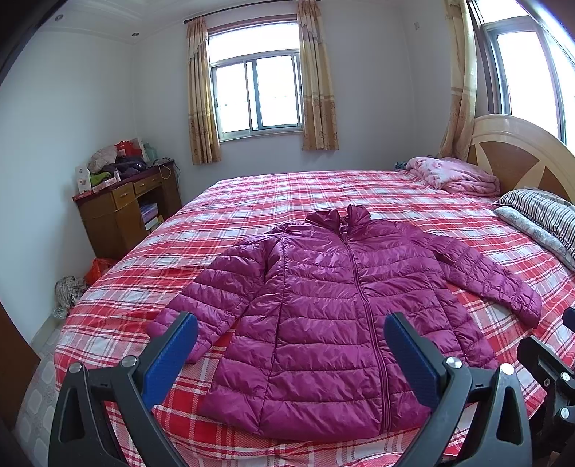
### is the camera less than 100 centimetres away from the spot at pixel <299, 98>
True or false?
False

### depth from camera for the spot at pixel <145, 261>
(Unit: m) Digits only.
0.587

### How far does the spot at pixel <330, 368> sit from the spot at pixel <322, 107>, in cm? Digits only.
232.6

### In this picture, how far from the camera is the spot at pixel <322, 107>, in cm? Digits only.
202.9

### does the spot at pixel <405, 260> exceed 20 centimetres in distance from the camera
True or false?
True

